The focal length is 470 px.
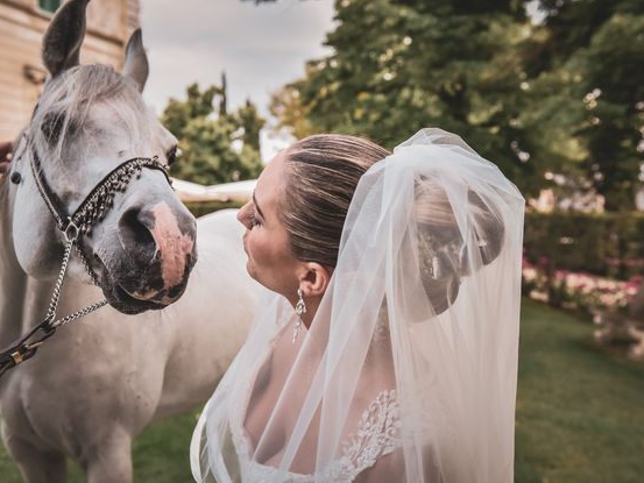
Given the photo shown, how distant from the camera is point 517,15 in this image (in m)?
8.12

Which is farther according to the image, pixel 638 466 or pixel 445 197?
pixel 638 466

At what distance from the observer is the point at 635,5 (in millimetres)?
5999

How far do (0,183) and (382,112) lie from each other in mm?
5819

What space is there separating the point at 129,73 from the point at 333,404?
5.49ft

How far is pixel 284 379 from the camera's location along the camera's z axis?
1.60 m

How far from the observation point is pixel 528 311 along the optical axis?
36.2 feet

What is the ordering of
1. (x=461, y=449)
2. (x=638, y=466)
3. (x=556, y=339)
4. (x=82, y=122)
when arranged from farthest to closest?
1. (x=556, y=339)
2. (x=638, y=466)
3. (x=82, y=122)
4. (x=461, y=449)

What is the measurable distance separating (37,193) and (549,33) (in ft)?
26.9

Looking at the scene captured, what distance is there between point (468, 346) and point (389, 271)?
0.36 meters

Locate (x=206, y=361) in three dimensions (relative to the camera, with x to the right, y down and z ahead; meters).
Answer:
(-0.66, 0.68, 2.69)

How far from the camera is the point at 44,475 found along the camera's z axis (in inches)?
89.9

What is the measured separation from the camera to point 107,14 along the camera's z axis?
14.8m

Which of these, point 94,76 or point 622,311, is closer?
point 94,76

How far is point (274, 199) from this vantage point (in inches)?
53.5

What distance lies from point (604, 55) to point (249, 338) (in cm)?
626

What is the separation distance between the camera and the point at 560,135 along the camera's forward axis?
6.71m

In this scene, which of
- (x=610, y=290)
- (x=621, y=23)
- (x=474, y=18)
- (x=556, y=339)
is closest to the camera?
(x=621, y=23)

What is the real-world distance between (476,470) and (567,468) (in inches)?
152

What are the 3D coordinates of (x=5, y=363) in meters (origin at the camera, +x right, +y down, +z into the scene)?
(-1.12, 0.43, 1.64)

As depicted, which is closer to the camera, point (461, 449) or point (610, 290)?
point (461, 449)

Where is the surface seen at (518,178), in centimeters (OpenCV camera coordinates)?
(315, -101, 761)

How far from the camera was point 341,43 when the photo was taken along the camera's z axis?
7483 mm
